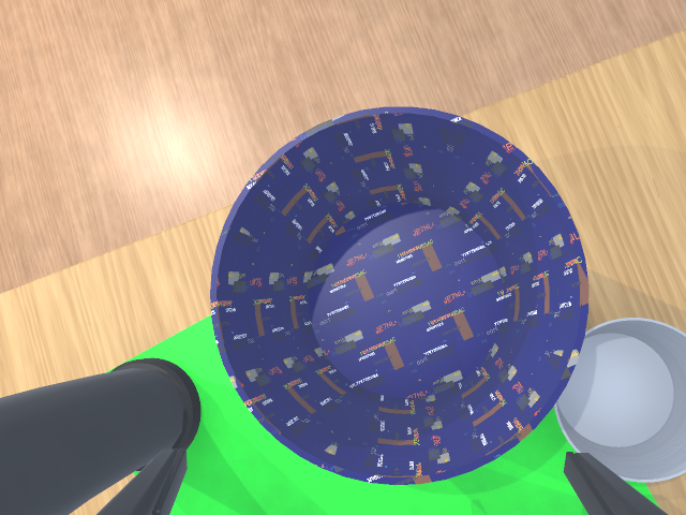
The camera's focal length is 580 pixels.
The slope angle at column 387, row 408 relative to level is 79°.
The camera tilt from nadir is 11°.
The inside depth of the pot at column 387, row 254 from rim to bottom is 14.8 cm.
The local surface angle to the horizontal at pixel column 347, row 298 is 0°.
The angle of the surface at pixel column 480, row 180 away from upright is 9°.
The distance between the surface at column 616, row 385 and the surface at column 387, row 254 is 19.8 cm.
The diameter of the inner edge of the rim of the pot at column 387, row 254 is 20.3 cm.
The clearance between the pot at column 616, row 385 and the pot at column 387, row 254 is 2.3 cm.
